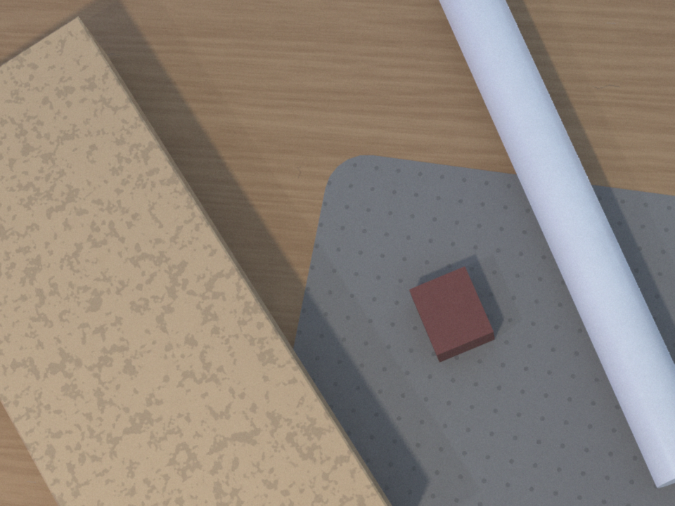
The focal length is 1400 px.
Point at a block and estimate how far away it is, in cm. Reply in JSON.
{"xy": [452, 314], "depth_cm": 54.5}
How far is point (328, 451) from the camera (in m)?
0.51
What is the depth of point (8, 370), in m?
0.54
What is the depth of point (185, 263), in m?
0.54
